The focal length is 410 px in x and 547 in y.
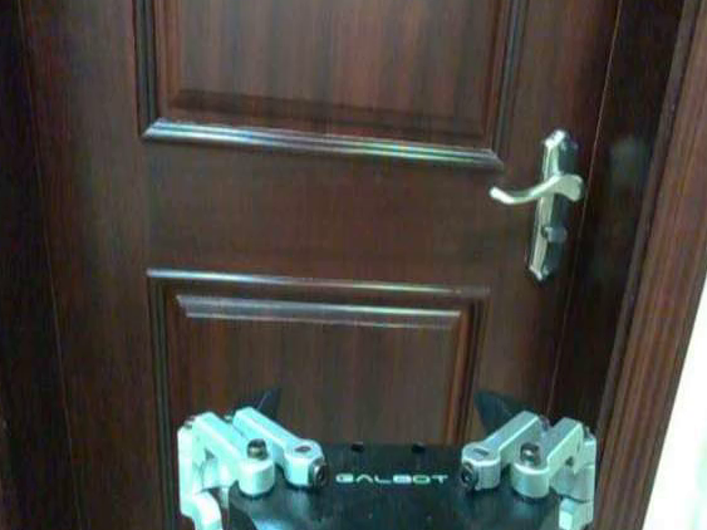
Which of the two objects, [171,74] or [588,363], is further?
[588,363]

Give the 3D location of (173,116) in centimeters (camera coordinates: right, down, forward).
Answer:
(-21.2, -13.2, 48.3)

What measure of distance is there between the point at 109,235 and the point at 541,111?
551 millimetres

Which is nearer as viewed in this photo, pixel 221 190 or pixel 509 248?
pixel 221 190

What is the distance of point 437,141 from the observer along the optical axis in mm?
510

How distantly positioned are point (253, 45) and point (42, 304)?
13.64 inches

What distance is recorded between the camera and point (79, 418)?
1.830 ft

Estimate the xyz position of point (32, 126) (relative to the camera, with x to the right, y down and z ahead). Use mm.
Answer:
(-365, -118, 465)

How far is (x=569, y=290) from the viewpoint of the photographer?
55.4 centimetres

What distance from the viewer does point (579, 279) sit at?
0.537 meters

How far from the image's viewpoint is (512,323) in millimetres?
572

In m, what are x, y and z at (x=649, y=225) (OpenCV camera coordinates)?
(0.325, -0.033, 0.442)

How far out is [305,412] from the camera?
0.582 metres

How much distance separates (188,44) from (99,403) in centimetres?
37.6

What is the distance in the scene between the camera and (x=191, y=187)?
1.645 ft

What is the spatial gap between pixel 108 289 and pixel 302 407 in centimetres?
27.7

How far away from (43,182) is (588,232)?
0.674 m

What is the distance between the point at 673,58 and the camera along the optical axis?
1.365 feet

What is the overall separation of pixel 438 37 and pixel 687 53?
0.825 ft

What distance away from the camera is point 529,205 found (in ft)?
1.750
